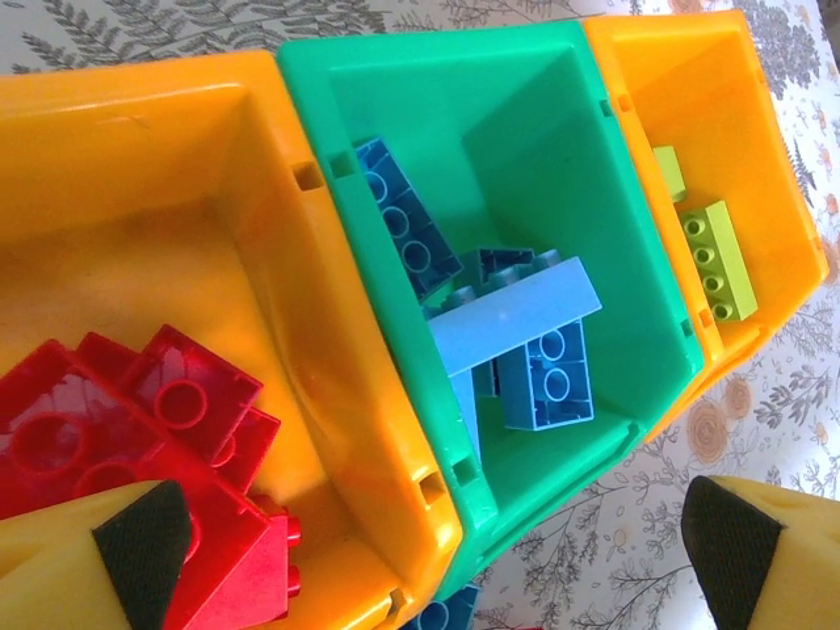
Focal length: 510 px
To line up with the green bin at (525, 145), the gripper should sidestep right.
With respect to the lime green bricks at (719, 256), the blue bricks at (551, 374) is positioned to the left in the frame.
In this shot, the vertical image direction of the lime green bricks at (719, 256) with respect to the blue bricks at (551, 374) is up.
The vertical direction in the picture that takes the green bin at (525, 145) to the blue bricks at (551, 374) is down.
